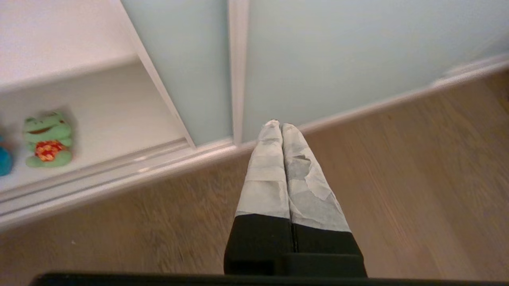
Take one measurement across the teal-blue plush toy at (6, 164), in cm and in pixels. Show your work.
Physical size ≈ 8.3 cm
Edges: (6, 149), (6, 174)
Size in the image = 174 - 149 = 25 px
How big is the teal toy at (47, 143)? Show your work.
Physical size ≈ 17.3 cm
Edges: (45, 116), (50, 167)
Size in the image = √((50 - 45)² + (167 - 116)²) = 51 px
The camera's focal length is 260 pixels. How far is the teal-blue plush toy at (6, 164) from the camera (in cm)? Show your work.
Distance from the camera = focal length · physical size / size in the image = 260 · 8.3 / 25 = 86.3 cm
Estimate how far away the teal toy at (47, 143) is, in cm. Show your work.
Distance from the camera = focal length · physical size / size in the image = 260 · 17.3 / 51 = 88.2 cm
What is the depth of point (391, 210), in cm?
101.5
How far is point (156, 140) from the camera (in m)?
0.934
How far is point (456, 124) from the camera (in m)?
1.181
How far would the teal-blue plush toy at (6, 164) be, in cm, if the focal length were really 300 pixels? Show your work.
Distance from the camera = focal length · physical size / size in the image = 300 · 8.3 / 25 = 99.6 cm
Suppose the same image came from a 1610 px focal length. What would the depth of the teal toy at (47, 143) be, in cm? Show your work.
Distance from the camera = focal length · physical size / size in the image = 1610 · 17.3 / 51 = 546.1 cm
